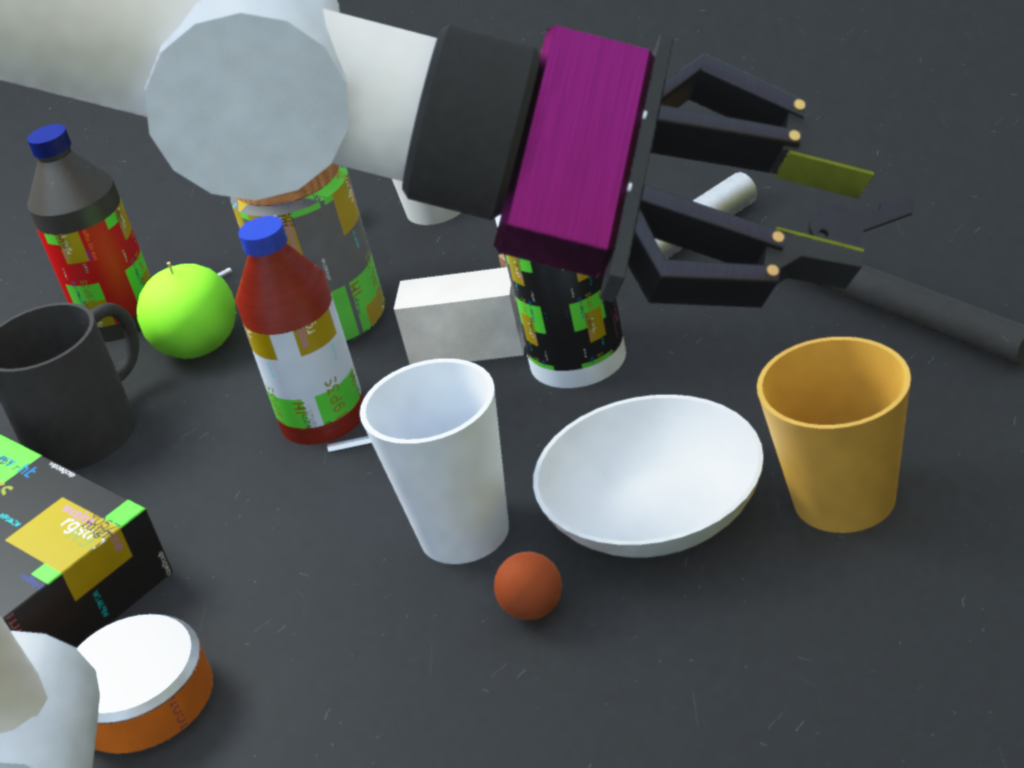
Input: What's the difference between how far the bottle near column 296, row 337 is and how far the cup near column 839, row 457 is from the camera?
A) 4.5cm B) 17.0cm C) 8.8cm
Output: B)
Input: What's the difference between how far the ball near column 527, row 585 is and how far the point at column 723, row 257 is from the camera?
A) 6.1cm B) 13.3cm C) 62.1cm D) 28.7cm
Output: D)
Input: What's the difference between how far the bowl near column 649, row 474 is and how far the point at column 470, row 204 is from the camera?
A) 40.6cm B) 15.2cm C) 9.3cm D) 24.8cm
Output: A)
